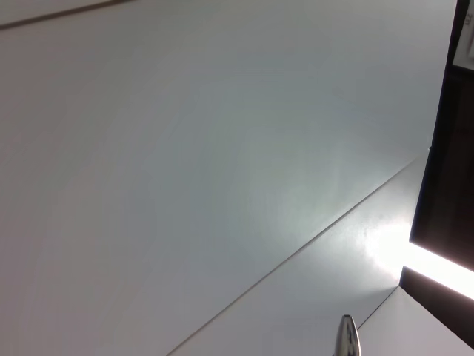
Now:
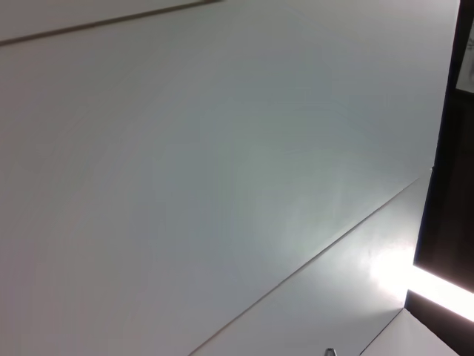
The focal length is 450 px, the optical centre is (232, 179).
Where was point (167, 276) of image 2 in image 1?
[164, 263]
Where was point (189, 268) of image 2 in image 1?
[186, 254]
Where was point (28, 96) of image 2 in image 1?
[18, 84]
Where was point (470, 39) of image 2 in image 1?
[468, 14]
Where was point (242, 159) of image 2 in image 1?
[239, 144]
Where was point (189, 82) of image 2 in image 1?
[184, 67]
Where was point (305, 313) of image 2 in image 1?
[301, 294]
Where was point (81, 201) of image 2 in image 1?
[76, 190]
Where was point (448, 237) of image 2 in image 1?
[442, 213]
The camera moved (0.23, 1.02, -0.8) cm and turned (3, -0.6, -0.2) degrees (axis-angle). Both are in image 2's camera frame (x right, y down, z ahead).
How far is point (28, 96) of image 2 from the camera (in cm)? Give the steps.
Match in image 1: (18, 84)
Lens distortion: small
With the camera's turn undone = (18, 84) rotated by (-3, 0.6, 0.2) degrees = (26, 108)
Parallax in y = 108 − 96 = 12 px
Pixels from centre = 108 − 179 = -71 px
Depth = (focal length × move down − pixels from centre × move ahead) / parallax = (450 × 1.02 − (-71) × (-0.8)) / 12 = (459 − 56.8) / 12 = 402.2 / 12 = 33.5 cm
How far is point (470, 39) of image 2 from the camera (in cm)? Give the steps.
Match in image 1: (468, 14)
Lens distortion: small
With the camera's turn undone = (468, 14) rotated by (-3, 0.6, 0.2) degrees = (470, 40)
Parallax in y = 40 − 39 = 1 px, too small to triangulate
Estimated depth ≈ 243.3 cm
